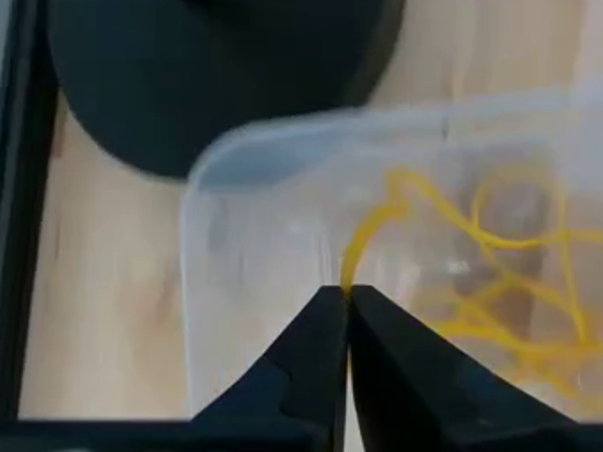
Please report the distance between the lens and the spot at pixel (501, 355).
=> Around 19.6 centimeters.
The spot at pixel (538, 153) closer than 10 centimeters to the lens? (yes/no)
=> No.
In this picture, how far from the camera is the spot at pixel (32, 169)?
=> Around 27.6 centimeters.
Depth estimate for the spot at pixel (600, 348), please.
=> Around 18.5 centimeters.
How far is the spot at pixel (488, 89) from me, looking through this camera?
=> Around 19.8 centimeters.
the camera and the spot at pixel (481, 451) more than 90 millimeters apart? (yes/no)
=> No.
